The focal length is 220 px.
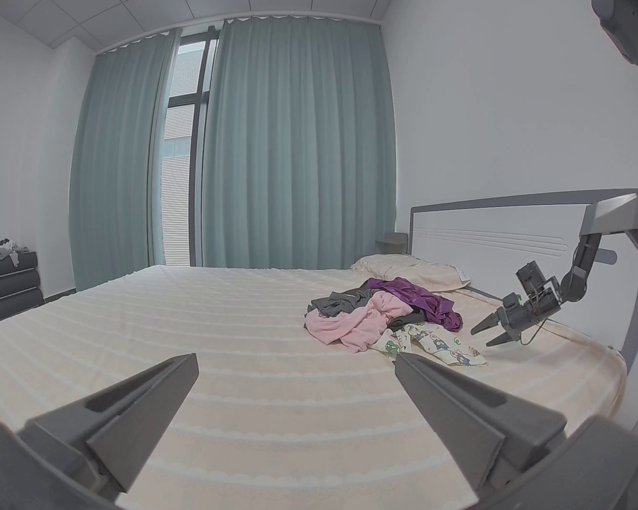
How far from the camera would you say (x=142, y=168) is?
1.492 metres

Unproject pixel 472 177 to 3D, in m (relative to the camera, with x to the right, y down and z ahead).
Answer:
(0.796, -0.388, 0.958)

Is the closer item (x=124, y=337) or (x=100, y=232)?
(x=124, y=337)

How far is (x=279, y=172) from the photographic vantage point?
168.7cm

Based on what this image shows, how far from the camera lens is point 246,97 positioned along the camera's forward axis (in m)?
1.544

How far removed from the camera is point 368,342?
1.670 ft

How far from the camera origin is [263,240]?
5.709ft

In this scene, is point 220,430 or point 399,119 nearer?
point 220,430

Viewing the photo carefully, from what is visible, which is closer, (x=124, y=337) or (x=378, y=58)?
(x=124, y=337)

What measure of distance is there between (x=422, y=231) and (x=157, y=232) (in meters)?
2.131

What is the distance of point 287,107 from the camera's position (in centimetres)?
161.5

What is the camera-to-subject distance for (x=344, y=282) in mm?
1143

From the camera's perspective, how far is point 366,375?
0.430 metres

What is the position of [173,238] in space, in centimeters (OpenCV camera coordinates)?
(-132.5, -15.3, 170.9)

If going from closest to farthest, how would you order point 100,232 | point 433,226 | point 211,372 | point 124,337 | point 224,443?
1. point 224,443
2. point 211,372
3. point 124,337
4. point 433,226
5. point 100,232

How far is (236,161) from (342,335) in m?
1.641

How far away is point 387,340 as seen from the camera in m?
0.516

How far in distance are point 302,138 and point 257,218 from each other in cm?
77.6

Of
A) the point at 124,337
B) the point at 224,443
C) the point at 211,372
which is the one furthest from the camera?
the point at 124,337

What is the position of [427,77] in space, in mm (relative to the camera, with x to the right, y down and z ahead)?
(792, -1214, 1166)

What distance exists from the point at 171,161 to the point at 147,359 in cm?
192.7

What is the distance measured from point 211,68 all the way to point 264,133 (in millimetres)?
977

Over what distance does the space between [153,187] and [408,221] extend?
2.196 m
